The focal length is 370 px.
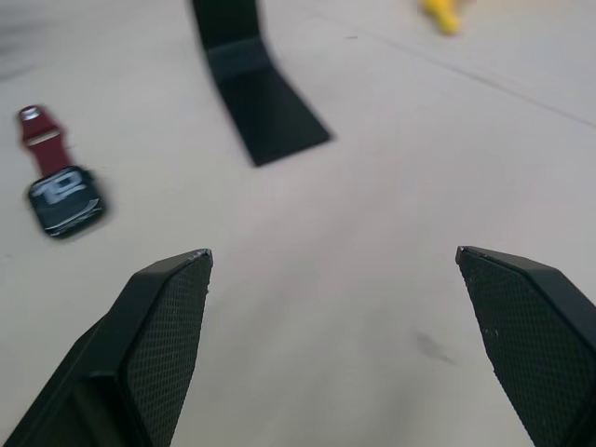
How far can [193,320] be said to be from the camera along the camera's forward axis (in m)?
0.089

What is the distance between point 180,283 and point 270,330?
0.071 metres

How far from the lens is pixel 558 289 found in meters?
0.071

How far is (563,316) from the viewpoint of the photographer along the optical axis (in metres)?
0.064

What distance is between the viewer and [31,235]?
18.4 cm

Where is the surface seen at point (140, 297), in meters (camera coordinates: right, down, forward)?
(-0.029, 0.014, 0.068)

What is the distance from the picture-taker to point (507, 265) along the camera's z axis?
3.19 inches

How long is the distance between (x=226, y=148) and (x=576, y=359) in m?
0.195

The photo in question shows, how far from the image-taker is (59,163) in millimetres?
214

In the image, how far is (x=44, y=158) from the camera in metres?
0.216

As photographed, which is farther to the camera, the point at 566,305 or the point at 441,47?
the point at 441,47

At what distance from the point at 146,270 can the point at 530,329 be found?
8.0cm

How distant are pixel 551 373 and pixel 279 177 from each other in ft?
0.523

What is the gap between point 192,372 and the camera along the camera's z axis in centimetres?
8.5

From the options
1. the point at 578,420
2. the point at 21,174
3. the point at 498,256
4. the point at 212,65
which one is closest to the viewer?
the point at 578,420

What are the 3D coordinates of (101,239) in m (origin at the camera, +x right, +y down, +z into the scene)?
(-0.098, 0.010, 0.183)

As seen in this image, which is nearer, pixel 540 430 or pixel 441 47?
pixel 540 430

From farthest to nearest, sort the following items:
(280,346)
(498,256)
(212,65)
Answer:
(212,65)
(280,346)
(498,256)

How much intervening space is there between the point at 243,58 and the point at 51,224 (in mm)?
178

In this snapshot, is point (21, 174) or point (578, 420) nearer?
point (578, 420)

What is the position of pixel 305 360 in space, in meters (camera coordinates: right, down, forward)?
(0.003, 0.052, 0.137)

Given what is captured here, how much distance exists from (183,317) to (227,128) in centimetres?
17.4

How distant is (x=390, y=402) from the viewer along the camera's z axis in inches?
4.75
